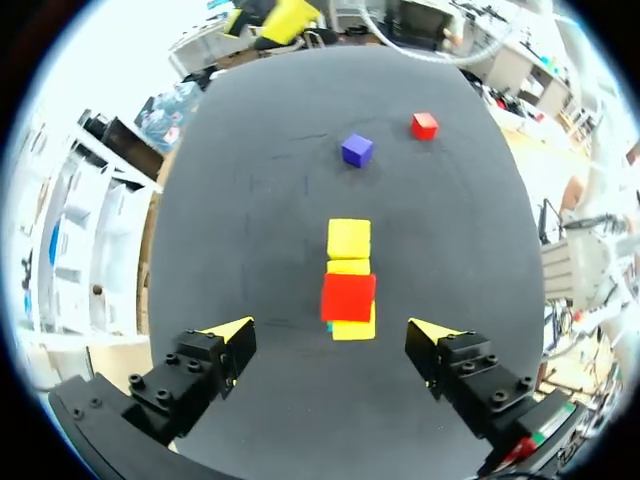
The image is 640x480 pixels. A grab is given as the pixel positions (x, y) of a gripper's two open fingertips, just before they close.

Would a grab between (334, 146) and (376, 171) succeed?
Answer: Yes

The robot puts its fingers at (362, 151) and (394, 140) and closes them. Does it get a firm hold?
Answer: No

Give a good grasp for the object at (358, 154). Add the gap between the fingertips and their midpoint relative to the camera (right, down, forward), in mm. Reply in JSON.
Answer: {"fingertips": [[339, 146], [372, 168]], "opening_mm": 60, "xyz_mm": [36, -121, 271]}

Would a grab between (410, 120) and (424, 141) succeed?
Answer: Yes

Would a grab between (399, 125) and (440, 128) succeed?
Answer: Yes

